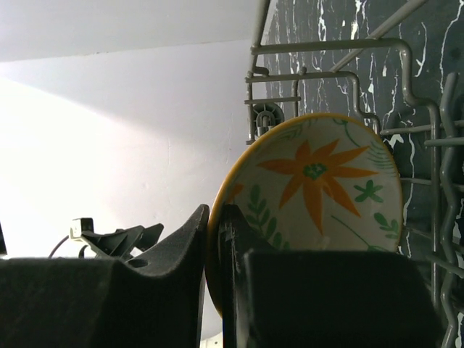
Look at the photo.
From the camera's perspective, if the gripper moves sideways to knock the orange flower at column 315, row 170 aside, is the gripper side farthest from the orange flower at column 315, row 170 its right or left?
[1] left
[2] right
1

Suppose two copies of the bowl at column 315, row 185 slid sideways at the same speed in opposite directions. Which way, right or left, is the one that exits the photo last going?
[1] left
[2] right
1

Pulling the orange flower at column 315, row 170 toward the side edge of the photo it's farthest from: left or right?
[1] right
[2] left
2

